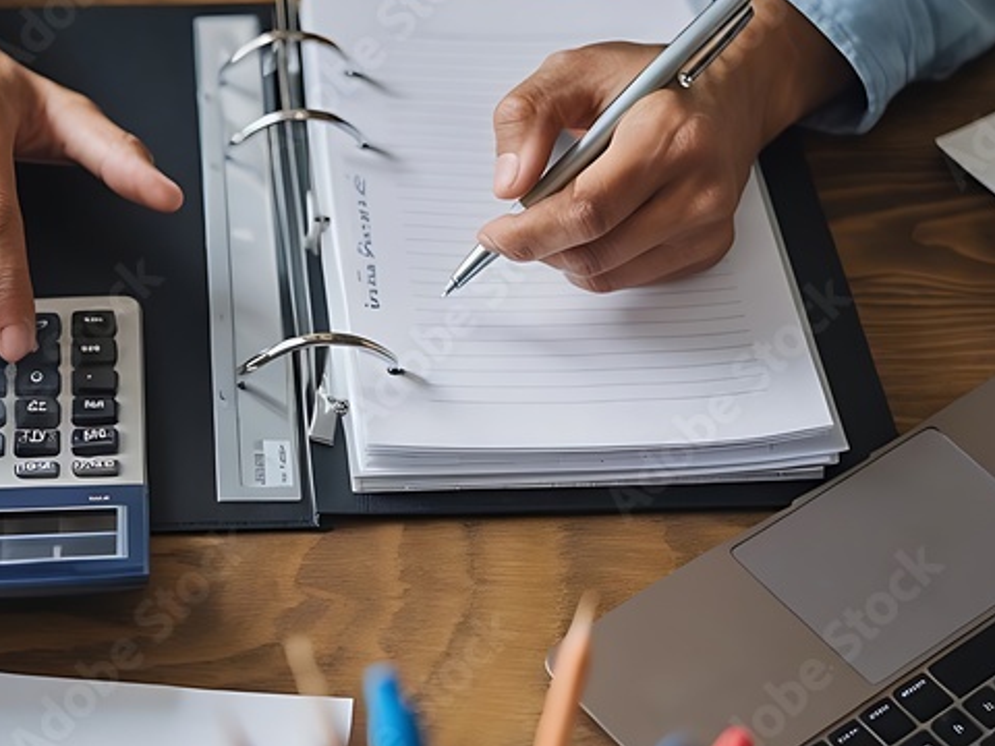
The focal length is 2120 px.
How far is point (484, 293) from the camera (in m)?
0.741
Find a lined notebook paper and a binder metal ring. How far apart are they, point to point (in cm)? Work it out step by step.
Lined notebook paper: at (529, 320), depth ≈ 73.5 cm
Binder metal ring: at (322, 342), depth ≈ 70.6 cm
Offset across the image ≈ 7.3 cm
Depth offset = 73.5 − 70.6 = 2.9 cm
Straight-line distance = √(offset across the image² + depth offset²) = √(7.3² + 2.9²) = 7.9 cm
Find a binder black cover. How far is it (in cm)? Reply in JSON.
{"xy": [75, 245], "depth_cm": 76.9}
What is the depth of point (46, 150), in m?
0.788
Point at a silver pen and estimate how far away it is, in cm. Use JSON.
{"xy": [645, 83], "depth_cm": 73.1}
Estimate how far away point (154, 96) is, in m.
0.824
